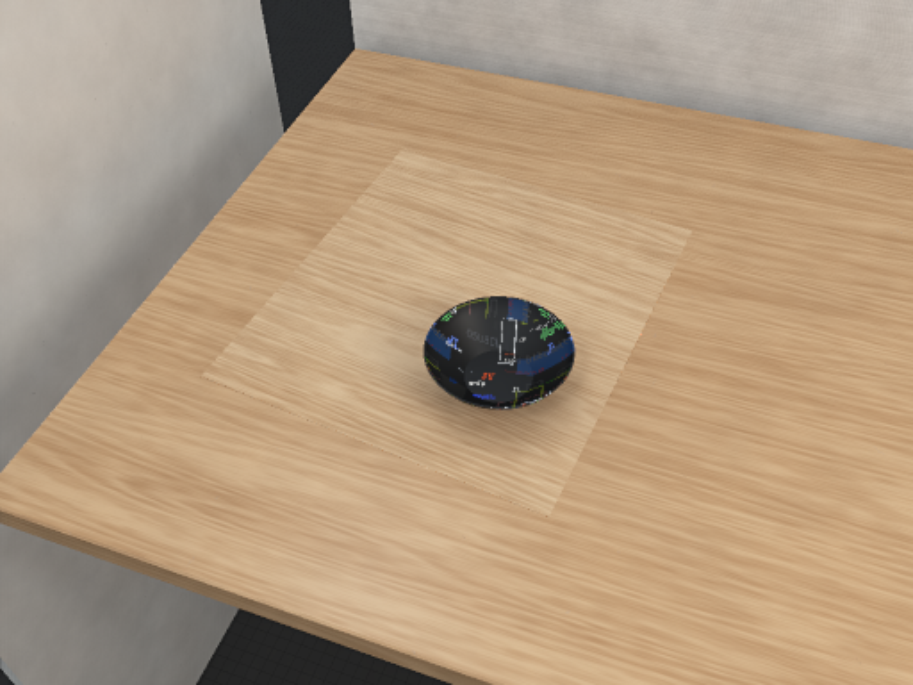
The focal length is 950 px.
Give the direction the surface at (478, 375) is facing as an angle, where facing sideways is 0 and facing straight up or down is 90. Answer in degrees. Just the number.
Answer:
90
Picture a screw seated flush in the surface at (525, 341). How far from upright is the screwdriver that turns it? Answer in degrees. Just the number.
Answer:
41
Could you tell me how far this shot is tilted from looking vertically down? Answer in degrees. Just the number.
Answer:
43
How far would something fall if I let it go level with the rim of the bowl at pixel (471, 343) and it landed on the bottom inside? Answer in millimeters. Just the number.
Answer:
36
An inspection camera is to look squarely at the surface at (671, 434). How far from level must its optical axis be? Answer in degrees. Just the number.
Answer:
90
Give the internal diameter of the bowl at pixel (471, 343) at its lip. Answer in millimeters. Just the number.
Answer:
130
